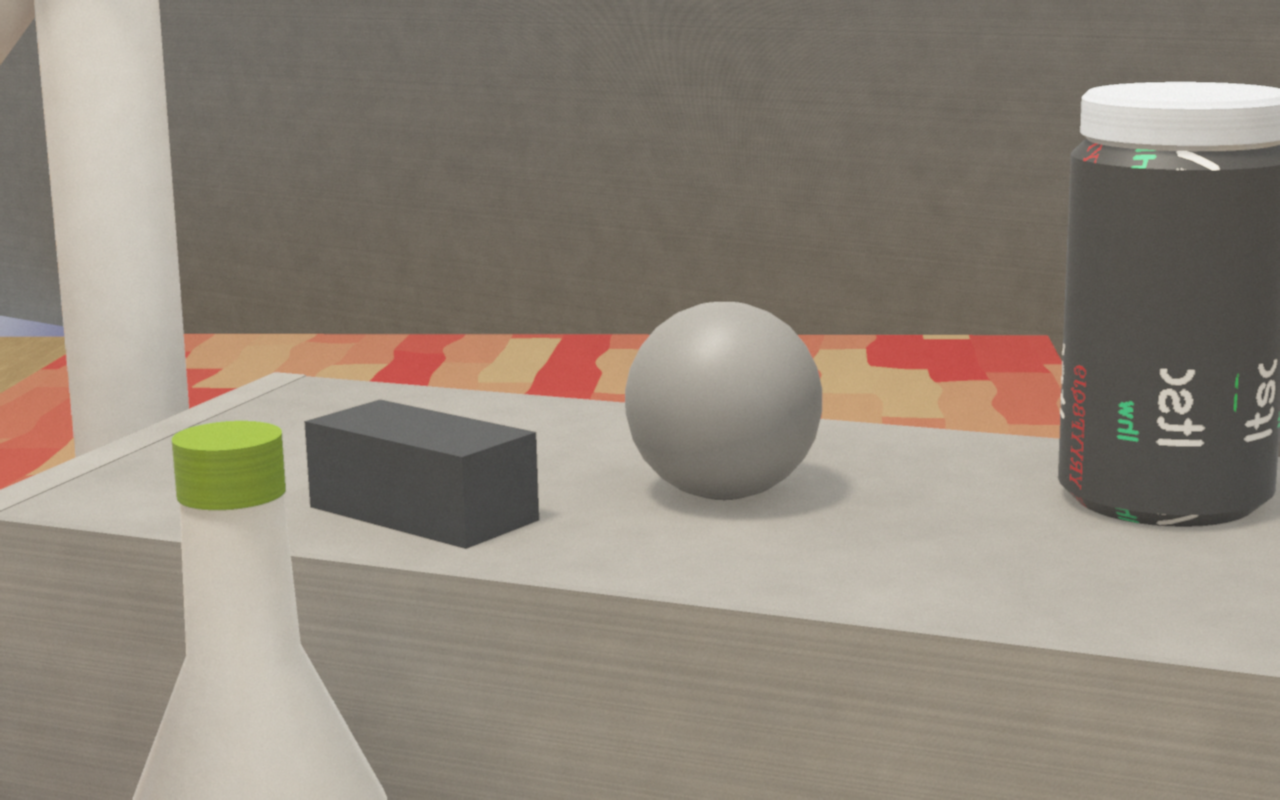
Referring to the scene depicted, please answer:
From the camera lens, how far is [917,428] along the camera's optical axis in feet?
2.352

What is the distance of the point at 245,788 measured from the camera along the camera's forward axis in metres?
0.514

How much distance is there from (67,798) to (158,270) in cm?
24.8

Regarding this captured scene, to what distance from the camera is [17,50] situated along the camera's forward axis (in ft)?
17.702

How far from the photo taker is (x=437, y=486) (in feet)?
1.947

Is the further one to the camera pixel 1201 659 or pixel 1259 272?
pixel 1259 272

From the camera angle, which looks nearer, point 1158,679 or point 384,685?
point 1158,679

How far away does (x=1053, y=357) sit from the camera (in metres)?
1.861

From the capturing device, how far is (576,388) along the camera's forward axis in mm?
1777

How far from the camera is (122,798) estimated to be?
0.640m

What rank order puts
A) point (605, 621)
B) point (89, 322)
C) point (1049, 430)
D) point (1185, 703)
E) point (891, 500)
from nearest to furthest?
point (1185, 703), point (605, 621), point (891, 500), point (89, 322), point (1049, 430)

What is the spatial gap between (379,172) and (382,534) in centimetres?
415.8

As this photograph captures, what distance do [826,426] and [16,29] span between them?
0.384 metres

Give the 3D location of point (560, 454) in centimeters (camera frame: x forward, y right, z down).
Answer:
(69.2, -2.9, 2.0)

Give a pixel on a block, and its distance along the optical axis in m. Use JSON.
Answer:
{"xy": [423, 472], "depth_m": 0.596}

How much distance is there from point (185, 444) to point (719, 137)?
362.7 cm

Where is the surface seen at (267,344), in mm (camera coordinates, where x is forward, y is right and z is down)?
(1982, -394, -59)

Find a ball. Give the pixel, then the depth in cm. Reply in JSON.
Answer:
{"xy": [723, 400], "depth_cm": 59.8}

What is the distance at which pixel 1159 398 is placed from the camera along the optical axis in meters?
0.585
